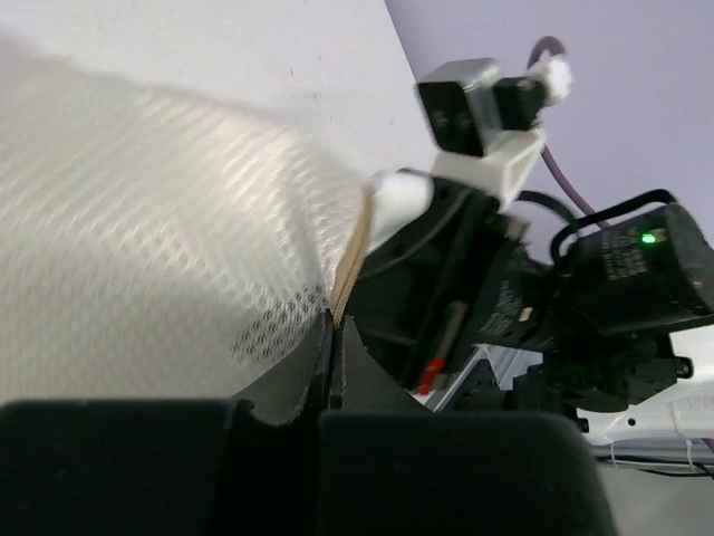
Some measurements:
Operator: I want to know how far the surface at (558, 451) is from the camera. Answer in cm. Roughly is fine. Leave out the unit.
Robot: 3
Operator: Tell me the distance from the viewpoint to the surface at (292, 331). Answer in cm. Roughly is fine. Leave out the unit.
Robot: 16
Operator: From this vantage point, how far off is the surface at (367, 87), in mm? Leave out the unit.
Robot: 578
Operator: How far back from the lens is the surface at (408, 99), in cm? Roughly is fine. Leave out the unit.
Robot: 66
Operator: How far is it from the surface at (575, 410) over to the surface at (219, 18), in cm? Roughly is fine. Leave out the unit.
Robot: 51
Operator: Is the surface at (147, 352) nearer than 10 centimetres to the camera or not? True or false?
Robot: False
